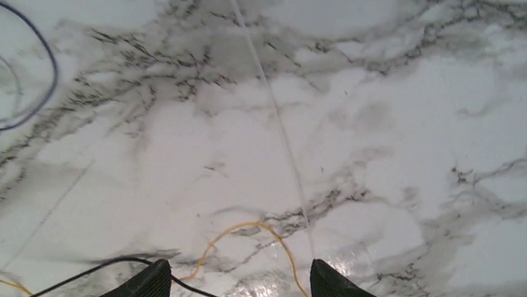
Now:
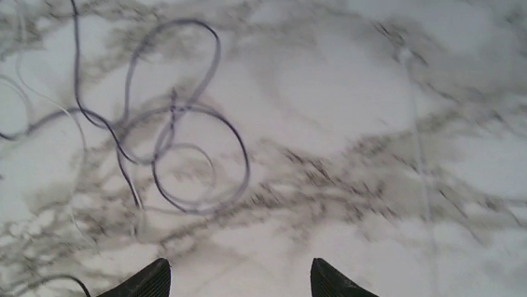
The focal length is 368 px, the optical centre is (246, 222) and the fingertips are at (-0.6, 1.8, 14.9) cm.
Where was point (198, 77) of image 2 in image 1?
out of view
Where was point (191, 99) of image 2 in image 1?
out of view
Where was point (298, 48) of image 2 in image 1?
out of view
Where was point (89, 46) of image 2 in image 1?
out of view
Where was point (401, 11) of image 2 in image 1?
out of view
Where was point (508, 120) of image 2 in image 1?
out of view
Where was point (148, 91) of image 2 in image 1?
out of view
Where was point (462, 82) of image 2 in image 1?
out of view
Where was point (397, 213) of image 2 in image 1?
[231, 77]
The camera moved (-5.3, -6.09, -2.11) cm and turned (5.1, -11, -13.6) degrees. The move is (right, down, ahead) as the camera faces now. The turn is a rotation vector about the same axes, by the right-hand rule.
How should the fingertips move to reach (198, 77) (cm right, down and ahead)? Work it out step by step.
In image 1: out of view, so can't triangulate
Estimated depth: about 27.8 cm
Right of the camera = (x - centre x) * depth / focal length = (198 - 246) * 27.8 / 368 = -3.6 cm
Down from the camera = (y - centre y) * depth / focal length = (77 - 222) * 27.8 / 368 = -11.0 cm
Offset = (right, down, depth) - fingertips = (-3.6, -11.0, 27.8) - (-0.6, 1.8, 14.9) = (-3.0, -12.8, 12.9) cm
Between the fingers? no
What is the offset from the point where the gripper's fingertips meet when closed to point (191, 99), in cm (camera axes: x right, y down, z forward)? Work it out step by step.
In image 1: out of view, so can't triangulate
Estimated depth: about 28.2 cm
Right of the camera = (x - centre x) * depth / focal length = (191 - 246) * 28.2 / 368 = -4.2 cm
Down from the camera = (y - centre y) * depth / focal length = (99 - 222) * 28.2 / 368 = -9.4 cm
Offset = (right, down, depth) - fingertips = (-4.2, -9.4, 28.2) - (-0.6, 1.8, 14.9) = (-3.6, -11.2, 13.3) cm
Between the fingers? no
